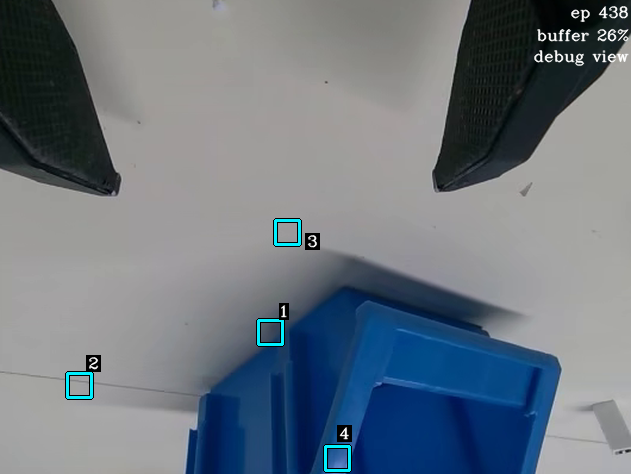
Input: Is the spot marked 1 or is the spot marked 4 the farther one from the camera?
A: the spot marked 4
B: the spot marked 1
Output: B
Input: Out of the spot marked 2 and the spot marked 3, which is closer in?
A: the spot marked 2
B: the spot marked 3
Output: B
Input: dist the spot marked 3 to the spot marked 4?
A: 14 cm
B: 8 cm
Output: B
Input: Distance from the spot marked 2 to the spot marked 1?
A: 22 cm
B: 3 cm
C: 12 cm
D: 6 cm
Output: C
